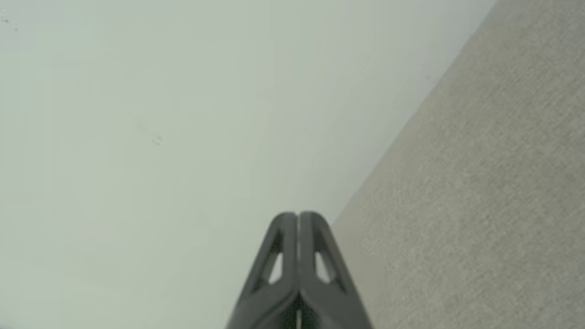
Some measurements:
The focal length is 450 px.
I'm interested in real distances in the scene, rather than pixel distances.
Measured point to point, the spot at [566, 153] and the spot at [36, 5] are 25.5 in apart.
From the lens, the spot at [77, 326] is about 40.4 in away.
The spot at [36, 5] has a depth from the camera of 23.9 in.
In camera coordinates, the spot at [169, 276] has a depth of 34.6 in.
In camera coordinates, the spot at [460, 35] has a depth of 22.4 in.
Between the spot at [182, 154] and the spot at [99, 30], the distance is 8.2 in.
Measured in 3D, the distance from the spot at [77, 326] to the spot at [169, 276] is 13.4 in.
